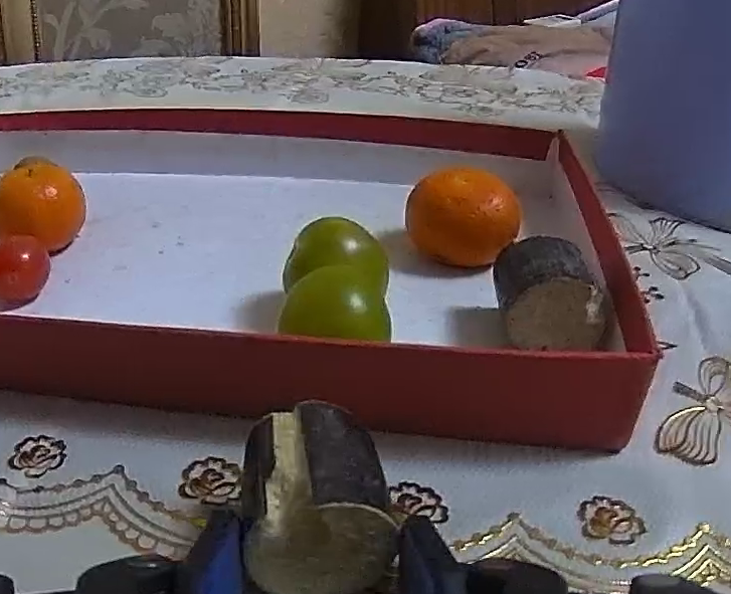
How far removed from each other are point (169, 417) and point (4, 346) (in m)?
0.056

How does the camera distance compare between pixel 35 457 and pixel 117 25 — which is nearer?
pixel 35 457

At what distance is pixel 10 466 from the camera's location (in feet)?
0.645

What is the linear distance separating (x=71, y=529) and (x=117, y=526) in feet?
0.041

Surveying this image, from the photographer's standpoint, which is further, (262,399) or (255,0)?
(255,0)

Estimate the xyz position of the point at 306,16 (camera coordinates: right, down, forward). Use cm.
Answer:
(-9.7, -48.1, 121.9)

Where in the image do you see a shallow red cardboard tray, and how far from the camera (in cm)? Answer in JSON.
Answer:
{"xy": [192, 374], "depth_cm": 20.8}

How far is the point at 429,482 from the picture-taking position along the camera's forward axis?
7.90 inches

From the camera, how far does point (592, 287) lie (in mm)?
236

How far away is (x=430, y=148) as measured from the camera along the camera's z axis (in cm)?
36.9

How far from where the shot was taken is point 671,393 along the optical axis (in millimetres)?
238

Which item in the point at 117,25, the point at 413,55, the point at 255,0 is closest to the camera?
the point at 117,25

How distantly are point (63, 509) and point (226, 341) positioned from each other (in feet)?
0.211

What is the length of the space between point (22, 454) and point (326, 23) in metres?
1.176

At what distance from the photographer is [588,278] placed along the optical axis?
237 millimetres

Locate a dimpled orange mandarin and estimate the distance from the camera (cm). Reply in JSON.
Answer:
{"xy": [37, 206], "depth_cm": 29.1}

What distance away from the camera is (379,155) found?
1.219 ft

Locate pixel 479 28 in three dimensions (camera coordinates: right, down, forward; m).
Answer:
(0.197, -0.461, 1.221)

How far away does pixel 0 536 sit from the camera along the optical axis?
0.174 metres
